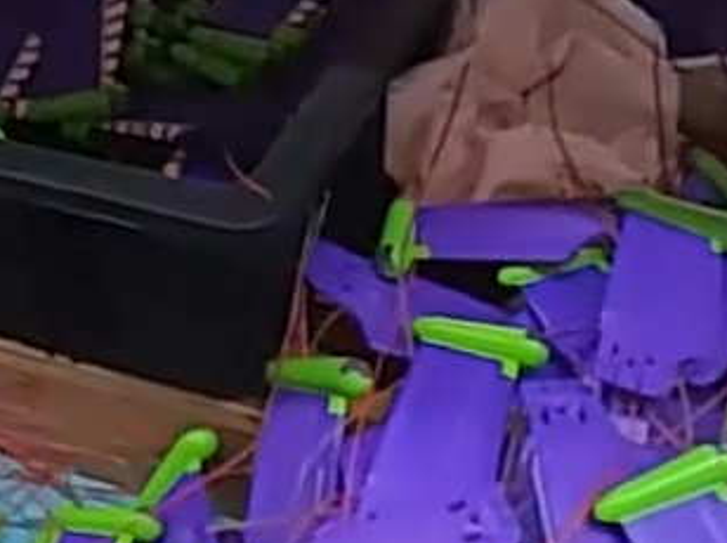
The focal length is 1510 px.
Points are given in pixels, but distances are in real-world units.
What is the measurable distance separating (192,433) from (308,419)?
0.175 feet

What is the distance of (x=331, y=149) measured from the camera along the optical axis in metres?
0.472

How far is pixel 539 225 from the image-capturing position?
1.720 ft

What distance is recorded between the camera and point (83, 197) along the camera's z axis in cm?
45.0

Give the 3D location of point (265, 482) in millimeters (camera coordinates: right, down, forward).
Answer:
(-32, 68, 485)

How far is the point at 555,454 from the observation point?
0.449m

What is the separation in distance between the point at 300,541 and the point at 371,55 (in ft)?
0.519

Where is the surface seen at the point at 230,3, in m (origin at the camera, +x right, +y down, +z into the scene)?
(-0.057, -0.115, 0.643)

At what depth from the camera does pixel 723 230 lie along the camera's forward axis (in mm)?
507

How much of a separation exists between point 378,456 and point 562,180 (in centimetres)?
13.1

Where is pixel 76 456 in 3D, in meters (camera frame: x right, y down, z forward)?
(-0.104, 0.067, 0.544)

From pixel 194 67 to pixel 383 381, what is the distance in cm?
18.5

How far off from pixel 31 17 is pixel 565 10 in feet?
0.718

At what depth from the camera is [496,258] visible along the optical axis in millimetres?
512

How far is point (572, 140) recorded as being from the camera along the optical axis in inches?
21.17

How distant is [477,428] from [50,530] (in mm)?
166

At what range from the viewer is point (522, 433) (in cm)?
46.0

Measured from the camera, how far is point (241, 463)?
0.504 m
